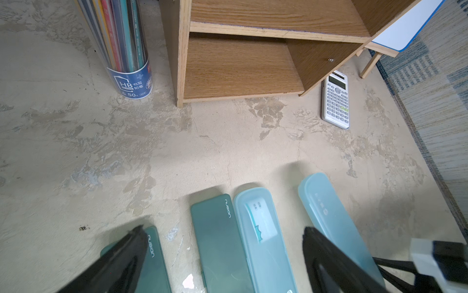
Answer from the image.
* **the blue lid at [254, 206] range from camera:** 28.9 centimeters
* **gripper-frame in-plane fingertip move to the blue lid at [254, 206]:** 4.9 centimeters to the right / 13.8 centimeters down
